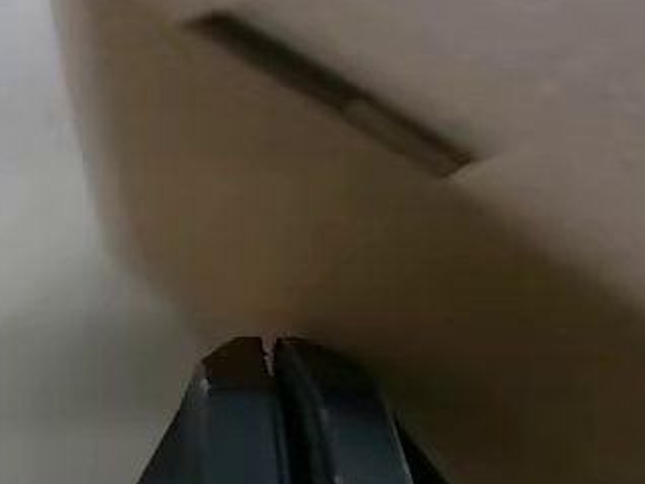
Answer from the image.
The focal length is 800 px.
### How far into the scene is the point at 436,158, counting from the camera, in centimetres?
Roughly 6.9 cm.

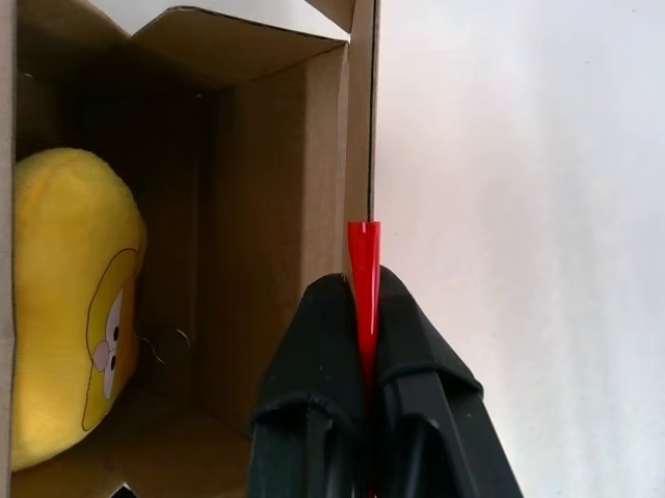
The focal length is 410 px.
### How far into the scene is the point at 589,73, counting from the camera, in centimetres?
Roughly 19.2 cm.

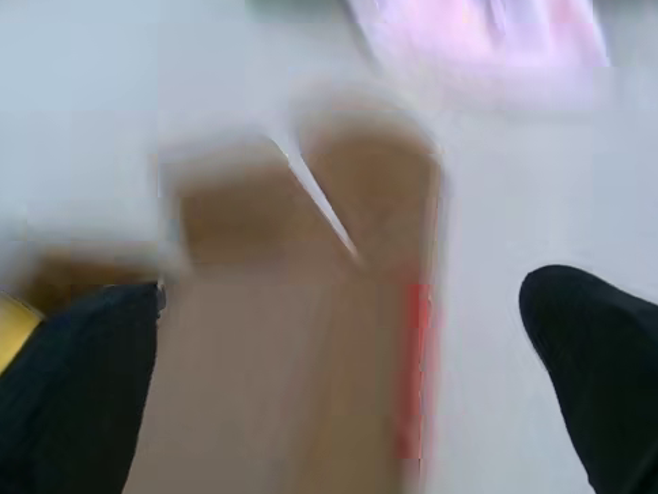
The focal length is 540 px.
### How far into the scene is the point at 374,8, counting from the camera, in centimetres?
Roughly 45.4 cm.

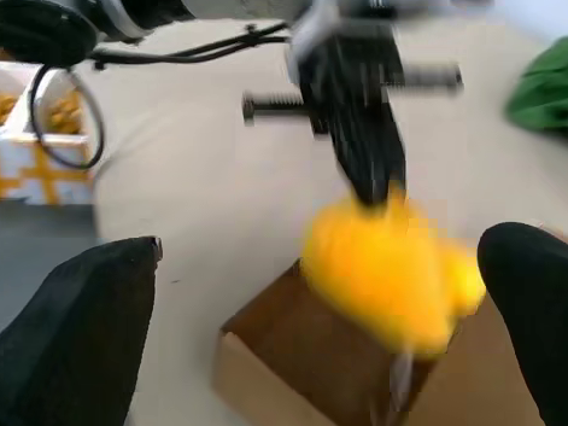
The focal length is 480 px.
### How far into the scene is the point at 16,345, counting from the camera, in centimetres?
Roughly 6.3 cm.

